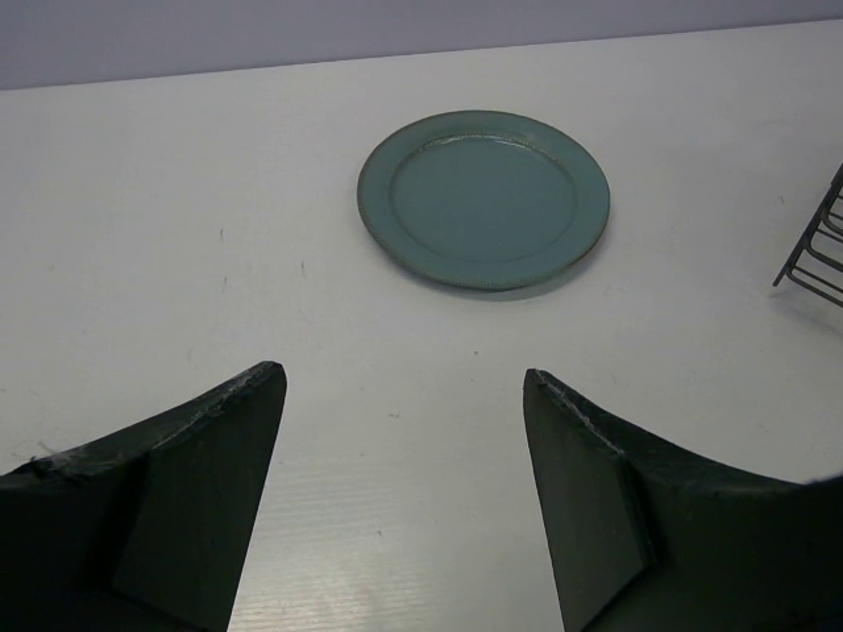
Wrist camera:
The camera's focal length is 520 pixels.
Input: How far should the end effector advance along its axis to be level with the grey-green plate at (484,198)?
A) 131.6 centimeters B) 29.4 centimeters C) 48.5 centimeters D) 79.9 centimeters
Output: B) 29.4 centimeters
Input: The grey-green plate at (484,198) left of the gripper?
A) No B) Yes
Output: A) No
